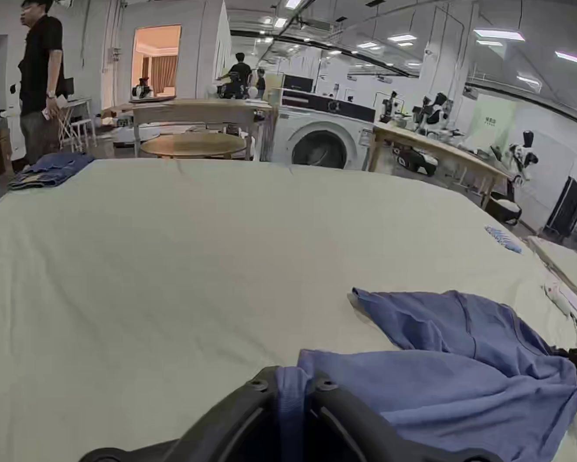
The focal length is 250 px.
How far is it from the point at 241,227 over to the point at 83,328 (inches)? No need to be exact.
That's roughly 12 in.
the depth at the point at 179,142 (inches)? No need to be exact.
I'd estimate 62 in.
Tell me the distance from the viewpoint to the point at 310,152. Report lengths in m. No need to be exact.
1.44 m from the camera.
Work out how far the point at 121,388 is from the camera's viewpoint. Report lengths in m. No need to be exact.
0.17 m, roughly.
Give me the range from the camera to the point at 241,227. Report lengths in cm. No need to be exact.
Roughly 46 cm from the viewpoint.
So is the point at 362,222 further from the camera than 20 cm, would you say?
Yes
